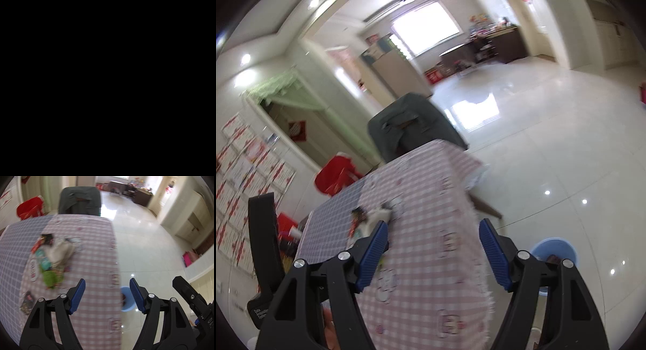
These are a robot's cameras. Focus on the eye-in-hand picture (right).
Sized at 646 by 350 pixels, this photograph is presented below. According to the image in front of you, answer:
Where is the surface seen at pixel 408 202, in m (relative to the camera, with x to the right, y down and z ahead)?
(-0.058, 0.055, 0.415)

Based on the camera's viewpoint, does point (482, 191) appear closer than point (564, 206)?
No

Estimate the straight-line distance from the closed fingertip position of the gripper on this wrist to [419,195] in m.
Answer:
0.281

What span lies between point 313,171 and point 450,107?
210.9 centimetres

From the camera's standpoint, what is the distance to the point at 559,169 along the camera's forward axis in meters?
0.891

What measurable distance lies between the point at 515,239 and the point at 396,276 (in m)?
0.784

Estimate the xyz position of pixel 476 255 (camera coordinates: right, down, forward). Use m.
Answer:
(0.094, 0.156, 0.312)

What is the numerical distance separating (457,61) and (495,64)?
84.9 cm

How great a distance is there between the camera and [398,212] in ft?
1.354

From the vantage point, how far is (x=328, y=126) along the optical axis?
1.955m

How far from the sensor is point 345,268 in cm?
6.7

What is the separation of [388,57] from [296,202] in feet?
10.265

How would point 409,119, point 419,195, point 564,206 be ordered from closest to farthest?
1. point 419,195
2. point 564,206
3. point 409,119

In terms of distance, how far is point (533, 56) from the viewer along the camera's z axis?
2.188 metres

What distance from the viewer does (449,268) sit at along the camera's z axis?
0.252 m

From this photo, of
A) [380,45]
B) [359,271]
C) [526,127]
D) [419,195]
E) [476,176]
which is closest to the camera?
[359,271]

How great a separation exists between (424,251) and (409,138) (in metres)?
0.984

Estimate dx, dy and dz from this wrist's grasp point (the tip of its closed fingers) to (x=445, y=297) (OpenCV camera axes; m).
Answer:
(0.021, 0.154, 0.091)

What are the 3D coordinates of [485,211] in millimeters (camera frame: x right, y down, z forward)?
(273, 161, 808)

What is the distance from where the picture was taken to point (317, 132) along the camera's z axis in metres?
1.917

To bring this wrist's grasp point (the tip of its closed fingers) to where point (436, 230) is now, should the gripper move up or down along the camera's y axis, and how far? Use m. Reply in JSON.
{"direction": "down", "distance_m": 0.062}

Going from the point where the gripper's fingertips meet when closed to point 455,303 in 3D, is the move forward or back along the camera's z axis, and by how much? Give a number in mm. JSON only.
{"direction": "forward", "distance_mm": 76}

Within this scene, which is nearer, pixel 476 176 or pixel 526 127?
pixel 476 176

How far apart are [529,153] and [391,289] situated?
125.9 cm

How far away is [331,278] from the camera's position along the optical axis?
5.5 centimetres

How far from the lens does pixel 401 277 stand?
28.7 cm
